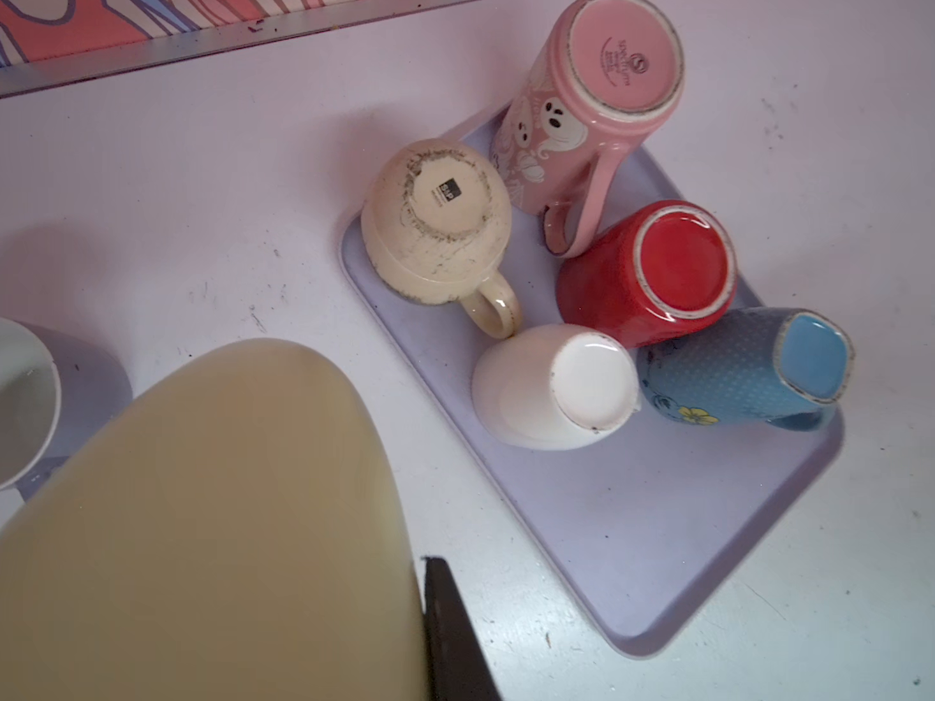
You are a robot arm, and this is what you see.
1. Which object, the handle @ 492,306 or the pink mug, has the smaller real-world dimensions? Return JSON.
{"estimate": "handle"}
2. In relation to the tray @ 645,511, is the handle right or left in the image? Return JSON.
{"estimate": "left"}
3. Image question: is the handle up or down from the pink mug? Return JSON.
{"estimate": "down"}
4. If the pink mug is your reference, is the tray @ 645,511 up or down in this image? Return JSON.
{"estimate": "down"}
